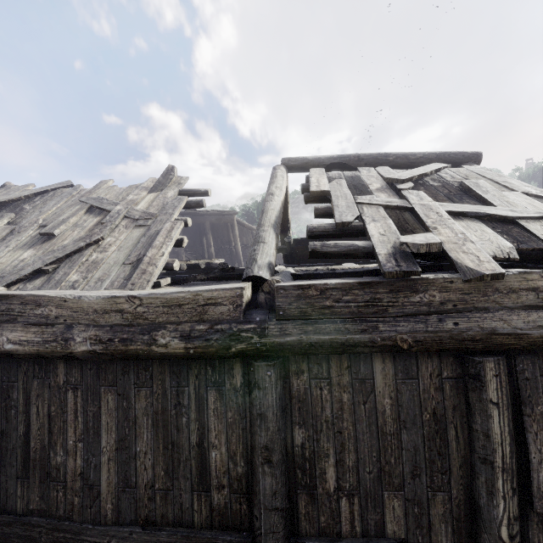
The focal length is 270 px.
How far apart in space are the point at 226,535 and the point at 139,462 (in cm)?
134

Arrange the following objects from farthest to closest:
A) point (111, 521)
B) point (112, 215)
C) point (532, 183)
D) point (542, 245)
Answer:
1. point (532, 183)
2. point (112, 215)
3. point (111, 521)
4. point (542, 245)

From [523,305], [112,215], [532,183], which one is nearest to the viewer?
[523,305]

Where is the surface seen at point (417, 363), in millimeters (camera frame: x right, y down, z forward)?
(1601, 1007, 2971)

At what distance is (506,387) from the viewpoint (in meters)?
2.78

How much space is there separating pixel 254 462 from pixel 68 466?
2.47m

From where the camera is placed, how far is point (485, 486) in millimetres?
2820

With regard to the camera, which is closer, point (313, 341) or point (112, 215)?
point (313, 341)

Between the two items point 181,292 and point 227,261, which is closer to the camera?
point 181,292

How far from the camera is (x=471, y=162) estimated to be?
6.80 metres

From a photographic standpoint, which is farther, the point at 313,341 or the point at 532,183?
the point at 532,183

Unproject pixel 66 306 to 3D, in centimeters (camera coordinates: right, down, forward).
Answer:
(-266, 46, 353)

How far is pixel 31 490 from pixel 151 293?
9.98 ft

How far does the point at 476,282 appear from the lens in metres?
2.89

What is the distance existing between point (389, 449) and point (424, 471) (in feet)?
1.43

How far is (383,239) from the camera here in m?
3.51

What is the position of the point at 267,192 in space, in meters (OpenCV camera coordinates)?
(-0.09, -1.82, 6.22)

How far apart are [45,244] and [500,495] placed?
8236mm

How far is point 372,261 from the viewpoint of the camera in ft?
30.3

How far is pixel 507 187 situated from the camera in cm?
495

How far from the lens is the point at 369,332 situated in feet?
9.71

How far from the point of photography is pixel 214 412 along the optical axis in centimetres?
327

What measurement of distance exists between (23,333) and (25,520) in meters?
2.41
